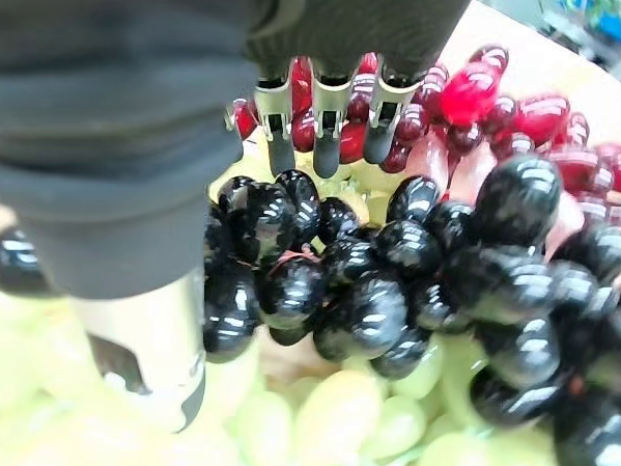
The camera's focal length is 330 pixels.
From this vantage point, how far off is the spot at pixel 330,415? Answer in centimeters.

10.5 centimeters

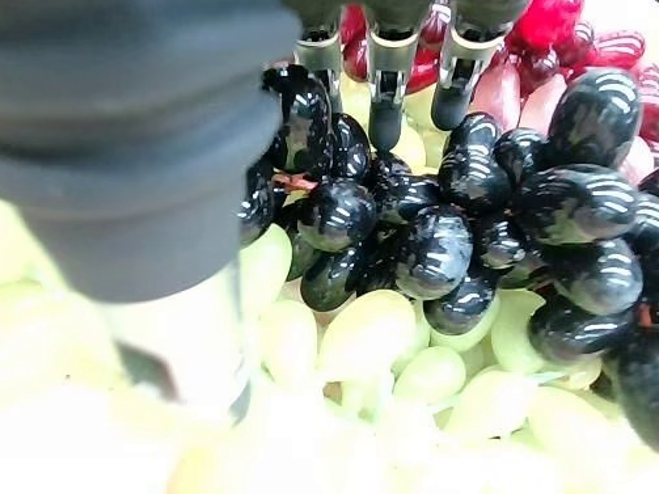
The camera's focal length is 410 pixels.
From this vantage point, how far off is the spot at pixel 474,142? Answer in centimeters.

13.7 centimeters

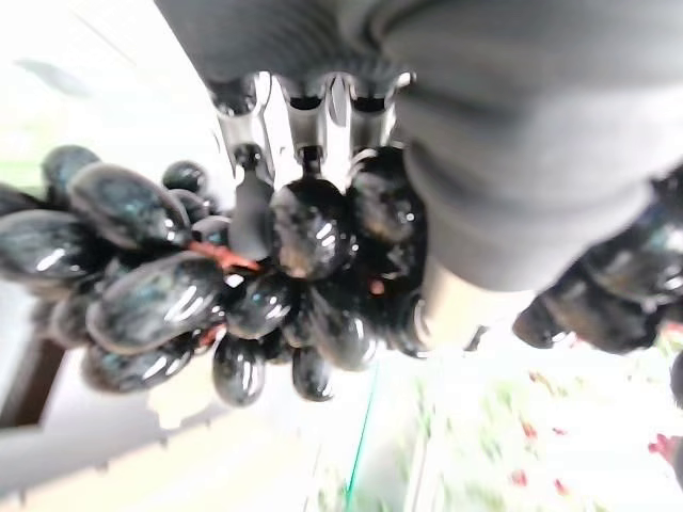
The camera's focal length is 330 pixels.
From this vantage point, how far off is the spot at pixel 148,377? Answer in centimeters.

9.5 centimeters

